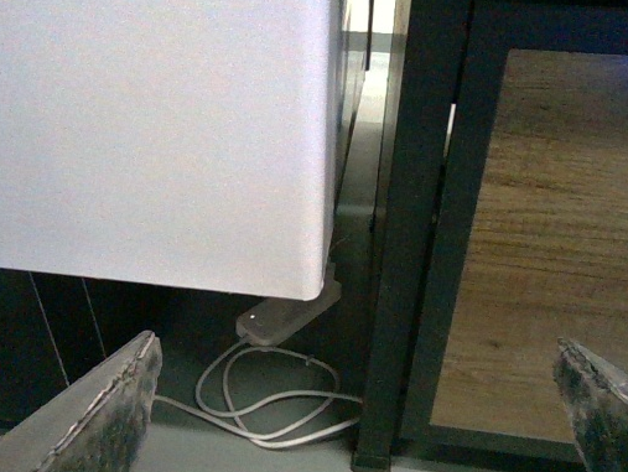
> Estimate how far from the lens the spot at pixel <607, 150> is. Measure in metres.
Around 0.402 metres.
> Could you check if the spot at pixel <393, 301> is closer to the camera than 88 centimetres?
Yes.
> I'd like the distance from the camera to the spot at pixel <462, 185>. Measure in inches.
Around 16.8 inches.
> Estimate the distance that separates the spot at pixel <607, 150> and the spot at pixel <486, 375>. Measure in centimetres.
Around 27.4 centimetres.
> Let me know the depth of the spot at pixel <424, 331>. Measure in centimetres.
Around 52.0 centimetres.
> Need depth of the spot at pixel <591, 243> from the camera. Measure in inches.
Around 17.5 inches.
